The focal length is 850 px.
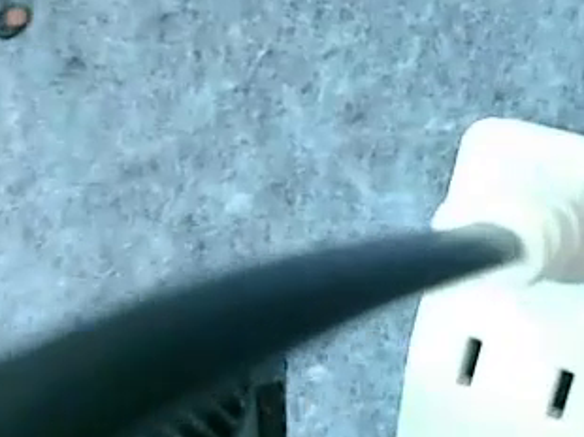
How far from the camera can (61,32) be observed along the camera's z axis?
0.147 metres

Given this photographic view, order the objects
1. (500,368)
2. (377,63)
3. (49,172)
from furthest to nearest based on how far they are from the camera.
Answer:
1. (49,172)
2. (377,63)
3. (500,368)

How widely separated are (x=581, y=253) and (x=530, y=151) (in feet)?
0.065

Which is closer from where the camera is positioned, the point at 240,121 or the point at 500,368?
the point at 500,368

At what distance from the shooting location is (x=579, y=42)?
0.367 ft

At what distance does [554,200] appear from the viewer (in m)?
0.088

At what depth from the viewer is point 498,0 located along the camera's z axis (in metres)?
0.116

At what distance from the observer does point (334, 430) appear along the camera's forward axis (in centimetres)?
13.3

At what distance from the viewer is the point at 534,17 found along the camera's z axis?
0.114 metres

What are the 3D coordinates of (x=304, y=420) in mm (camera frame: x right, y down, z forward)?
(2, 32, 135)

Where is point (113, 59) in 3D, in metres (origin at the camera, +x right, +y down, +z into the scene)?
(-0.029, -0.026, 0.143)

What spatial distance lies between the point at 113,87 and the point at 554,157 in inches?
2.95

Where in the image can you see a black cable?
(112, 375)

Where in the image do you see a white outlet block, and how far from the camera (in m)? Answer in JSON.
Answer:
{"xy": [562, 336], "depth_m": 0.100}

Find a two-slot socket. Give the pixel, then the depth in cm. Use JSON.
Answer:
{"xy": [515, 375], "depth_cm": 10.2}

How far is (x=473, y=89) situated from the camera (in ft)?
0.388

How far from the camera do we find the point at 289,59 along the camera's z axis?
0.129 meters

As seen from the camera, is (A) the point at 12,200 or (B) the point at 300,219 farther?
(A) the point at 12,200

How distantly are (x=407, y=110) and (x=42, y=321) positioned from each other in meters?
0.078

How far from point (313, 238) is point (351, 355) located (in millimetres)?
19
